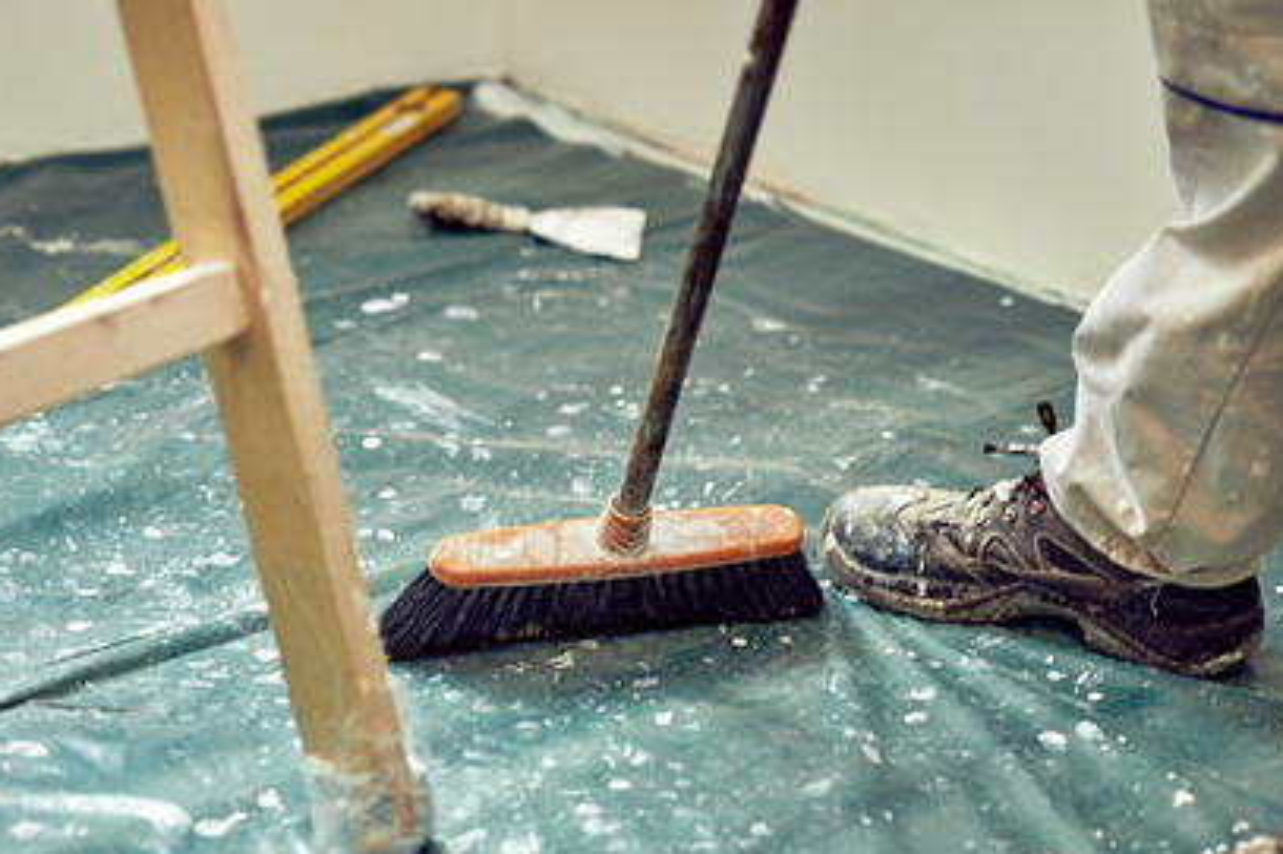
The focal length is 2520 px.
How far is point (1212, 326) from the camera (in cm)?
148.4
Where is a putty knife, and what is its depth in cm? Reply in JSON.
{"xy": [540, 222], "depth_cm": 237.9}
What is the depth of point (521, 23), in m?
2.790
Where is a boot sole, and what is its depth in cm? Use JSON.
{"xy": [1041, 609], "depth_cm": 166.3}
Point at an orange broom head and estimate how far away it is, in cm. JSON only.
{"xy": [600, 562], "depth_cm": 164.0}
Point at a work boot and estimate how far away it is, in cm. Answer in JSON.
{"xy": [1029, 571], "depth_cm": 165.3}
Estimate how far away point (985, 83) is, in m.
2.254
